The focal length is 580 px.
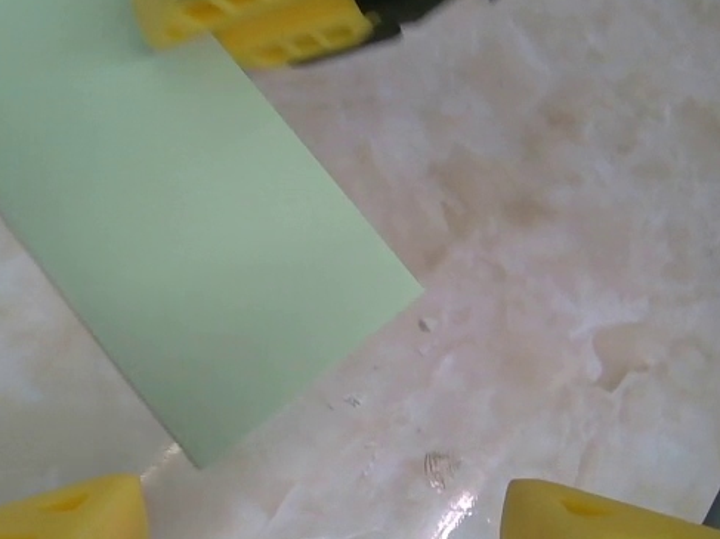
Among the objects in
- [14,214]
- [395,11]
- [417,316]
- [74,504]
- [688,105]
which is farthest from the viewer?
[688,105]

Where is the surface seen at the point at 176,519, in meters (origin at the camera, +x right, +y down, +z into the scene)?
(-0.058, 0.079, 0.177)

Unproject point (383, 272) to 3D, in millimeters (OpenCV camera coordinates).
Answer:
(7, 1, 179)

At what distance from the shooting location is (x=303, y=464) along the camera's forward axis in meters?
0.199

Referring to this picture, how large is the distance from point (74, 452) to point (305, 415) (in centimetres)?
7.7

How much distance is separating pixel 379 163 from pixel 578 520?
205 millimetres

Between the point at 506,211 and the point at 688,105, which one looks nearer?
the point at 506,211

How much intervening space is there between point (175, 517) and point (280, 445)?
0.136 feet

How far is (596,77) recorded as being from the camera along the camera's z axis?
13.79 inches

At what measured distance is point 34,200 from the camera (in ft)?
0.642

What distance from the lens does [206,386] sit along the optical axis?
0.192 meters

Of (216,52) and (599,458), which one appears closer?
(216,52)

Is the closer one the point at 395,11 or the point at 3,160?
the point at 395,11

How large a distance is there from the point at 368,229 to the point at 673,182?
241 millimetres

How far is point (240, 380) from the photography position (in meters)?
0.191

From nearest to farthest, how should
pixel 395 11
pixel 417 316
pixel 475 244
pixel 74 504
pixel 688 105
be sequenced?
pixel 74 504
pixel 395 11
pixel 417 316
pixel 475 244
pixel 688 105

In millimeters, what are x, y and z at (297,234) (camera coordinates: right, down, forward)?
(-19, -11, 181)

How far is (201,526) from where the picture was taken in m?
0.179

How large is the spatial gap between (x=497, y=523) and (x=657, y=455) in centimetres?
9.1

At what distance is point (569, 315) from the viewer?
0.896 ft

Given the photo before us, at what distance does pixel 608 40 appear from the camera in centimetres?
37.0

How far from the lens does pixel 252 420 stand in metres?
0.191

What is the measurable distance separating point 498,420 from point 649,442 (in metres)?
0.079
